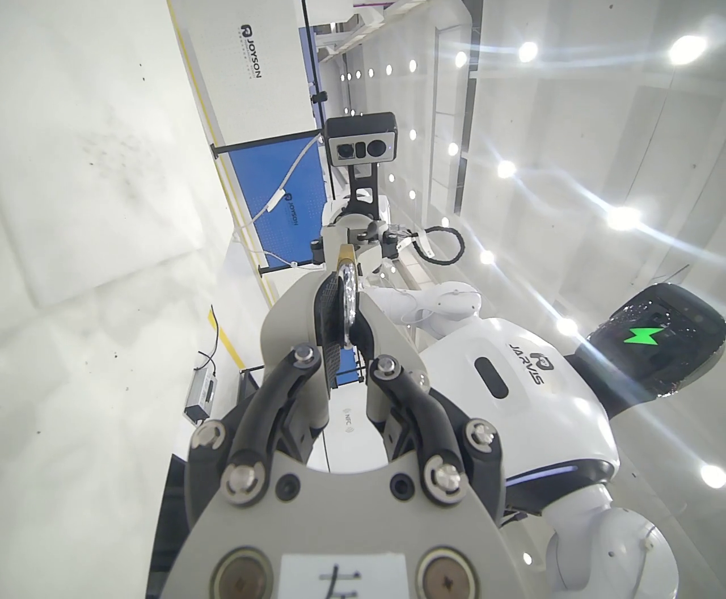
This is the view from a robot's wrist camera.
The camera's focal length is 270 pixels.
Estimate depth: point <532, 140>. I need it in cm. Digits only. 345
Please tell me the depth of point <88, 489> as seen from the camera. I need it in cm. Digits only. 16
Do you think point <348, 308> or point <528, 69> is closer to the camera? point <348, 308>
